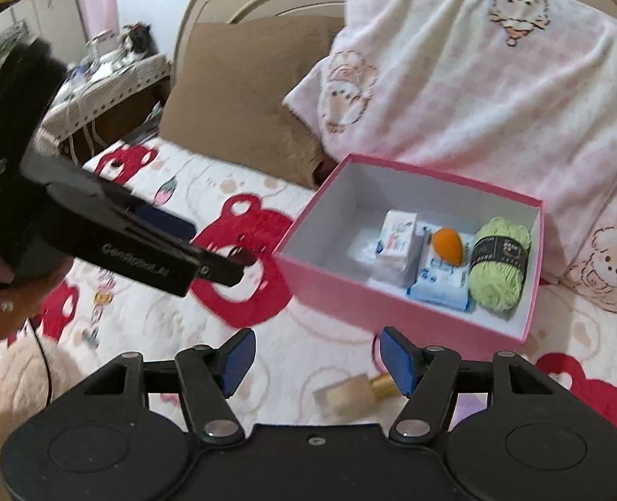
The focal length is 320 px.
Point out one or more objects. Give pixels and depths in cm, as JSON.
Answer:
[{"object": "green yarn ball", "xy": [499, 260], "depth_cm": 33.3}, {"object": "pink box", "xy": [364, 299], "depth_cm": 32.0}, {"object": "white tissue pack", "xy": [397, 238], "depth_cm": 40.2}, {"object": "gold-capped bottle", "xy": [355, 395], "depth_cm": 32.3}, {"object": "blue wipes pack", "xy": [440, 286], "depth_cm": 37.7}, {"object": "orange sponge", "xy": [449, 247], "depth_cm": 39.1}]

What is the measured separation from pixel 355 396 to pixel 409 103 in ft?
1.22

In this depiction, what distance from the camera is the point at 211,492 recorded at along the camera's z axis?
0.04 meters

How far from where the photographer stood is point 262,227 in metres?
0.54

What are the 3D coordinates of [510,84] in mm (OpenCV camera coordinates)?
(235, -201, 308)

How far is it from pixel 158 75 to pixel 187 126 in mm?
752

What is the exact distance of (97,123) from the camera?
113.5 centimetres

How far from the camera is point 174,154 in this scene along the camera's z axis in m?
0.77

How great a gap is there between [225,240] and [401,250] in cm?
28.5

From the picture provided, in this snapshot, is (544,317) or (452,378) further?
(544,317)

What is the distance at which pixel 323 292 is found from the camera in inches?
14.06

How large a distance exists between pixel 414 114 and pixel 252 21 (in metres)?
0.50

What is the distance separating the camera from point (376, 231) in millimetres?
475

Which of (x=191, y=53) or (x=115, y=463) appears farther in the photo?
(x=191, y=53)

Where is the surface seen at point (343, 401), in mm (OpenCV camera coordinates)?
(36, 157, 323)

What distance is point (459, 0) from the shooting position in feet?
0.95

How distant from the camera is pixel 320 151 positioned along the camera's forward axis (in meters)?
0.54

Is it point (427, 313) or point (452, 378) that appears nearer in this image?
point (452, 378)
